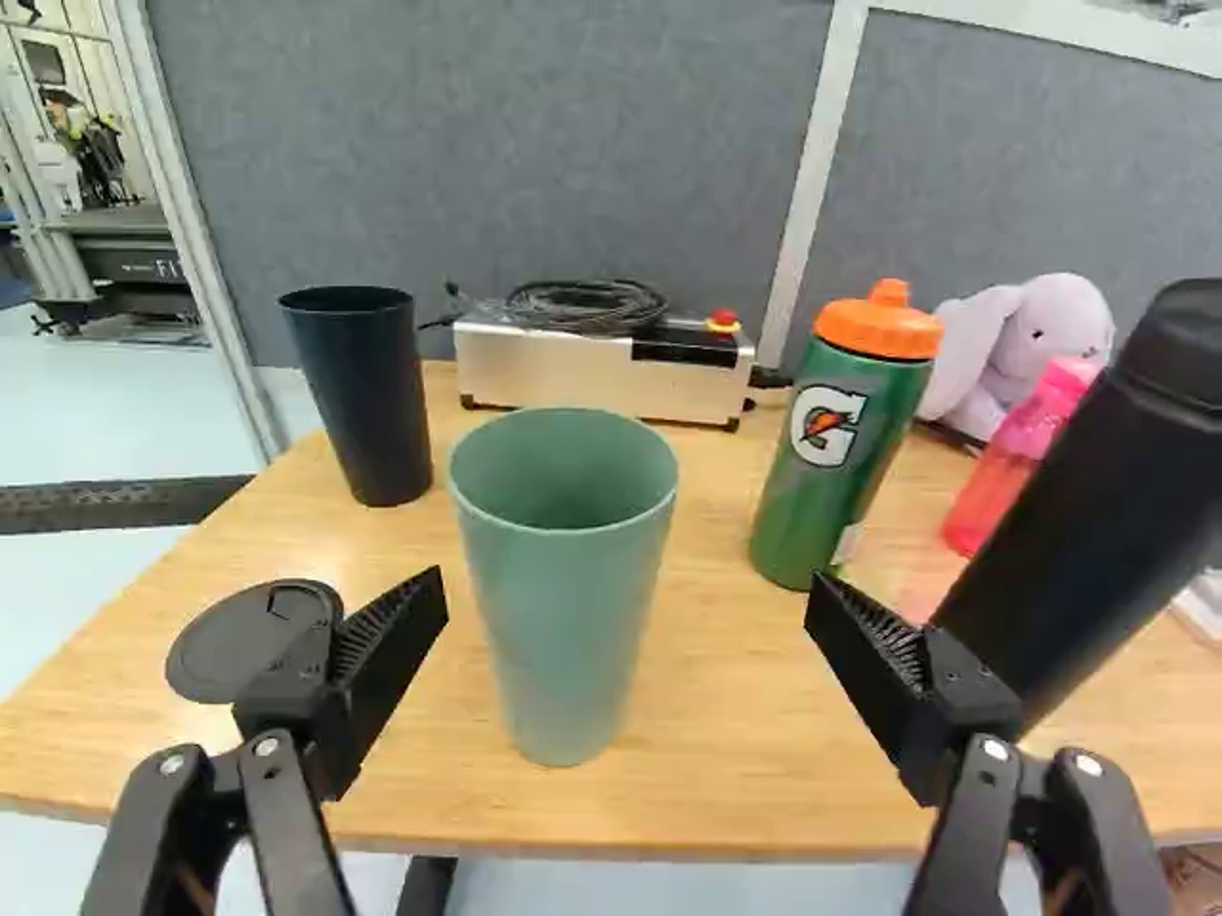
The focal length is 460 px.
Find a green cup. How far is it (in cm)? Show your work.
Location: (562, 491)
Endpoints: (563, 409), (563, 764)
Size in pixels = 764 - 409 = 355 px
Actual size ~ 17.4 cm
Distance from the camera = focal length * actual size / size in pixels = 460 * 17.4 / 355 = 22.5 cm
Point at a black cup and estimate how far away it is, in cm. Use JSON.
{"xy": [354, 333], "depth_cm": 31.0}
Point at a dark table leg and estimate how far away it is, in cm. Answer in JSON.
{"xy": [430, 873], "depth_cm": 68.5}
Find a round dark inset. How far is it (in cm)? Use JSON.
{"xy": [235, 640], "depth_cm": 27.6}
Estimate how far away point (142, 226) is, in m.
2.29
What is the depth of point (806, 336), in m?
0.72
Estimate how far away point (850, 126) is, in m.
0.57
